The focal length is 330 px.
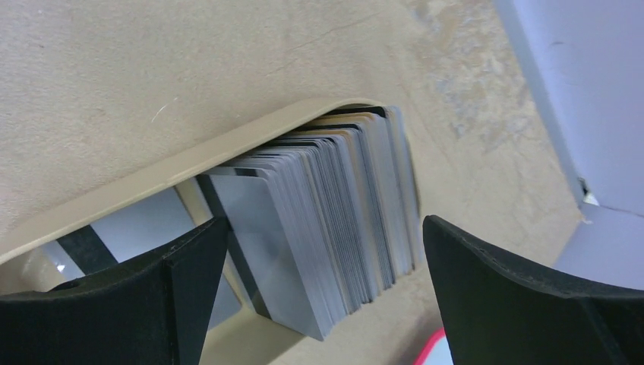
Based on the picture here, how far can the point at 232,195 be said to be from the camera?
0.138m

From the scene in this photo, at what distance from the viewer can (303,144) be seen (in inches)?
5.26

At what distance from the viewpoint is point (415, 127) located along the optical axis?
8.68 inches

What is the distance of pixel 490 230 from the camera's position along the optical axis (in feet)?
0.983

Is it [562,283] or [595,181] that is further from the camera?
[595,181]

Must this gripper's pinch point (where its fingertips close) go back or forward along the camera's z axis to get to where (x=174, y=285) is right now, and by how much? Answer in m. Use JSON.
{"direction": "back", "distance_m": 0.052}

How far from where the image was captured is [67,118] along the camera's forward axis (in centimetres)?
12.7

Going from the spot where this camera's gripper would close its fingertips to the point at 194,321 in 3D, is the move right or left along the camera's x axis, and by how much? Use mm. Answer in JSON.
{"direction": "left", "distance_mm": 44}

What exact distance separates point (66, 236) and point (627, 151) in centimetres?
44.9

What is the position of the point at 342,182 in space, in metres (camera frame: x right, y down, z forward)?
(0.006, -0.002, 0.136)

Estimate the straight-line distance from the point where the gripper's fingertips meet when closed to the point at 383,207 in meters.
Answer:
0.028

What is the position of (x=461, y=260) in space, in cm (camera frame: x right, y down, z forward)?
(4.3, 2.4, 10.7)

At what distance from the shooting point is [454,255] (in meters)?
0.113

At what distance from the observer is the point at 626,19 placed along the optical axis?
224 millimetres

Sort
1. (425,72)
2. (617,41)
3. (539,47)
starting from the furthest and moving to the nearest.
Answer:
(539,47), (617,41), (425,72)

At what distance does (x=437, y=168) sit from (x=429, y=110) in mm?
44

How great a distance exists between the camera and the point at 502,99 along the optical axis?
10.25 inches

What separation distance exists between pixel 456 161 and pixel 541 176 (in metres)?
0.133

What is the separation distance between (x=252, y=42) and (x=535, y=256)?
0.364 meters

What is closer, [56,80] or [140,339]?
[140,339]

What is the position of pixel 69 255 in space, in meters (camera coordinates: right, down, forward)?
(-0.108, 0.028, 0.136)

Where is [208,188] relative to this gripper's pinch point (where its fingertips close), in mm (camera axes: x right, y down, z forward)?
(-53, -15, 0)

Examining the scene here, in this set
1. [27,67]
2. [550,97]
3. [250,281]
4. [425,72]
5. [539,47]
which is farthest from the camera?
[550,97]

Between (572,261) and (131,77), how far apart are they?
49.3cm

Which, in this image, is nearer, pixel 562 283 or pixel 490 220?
pixel 562 283

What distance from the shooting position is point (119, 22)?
0.419 feet
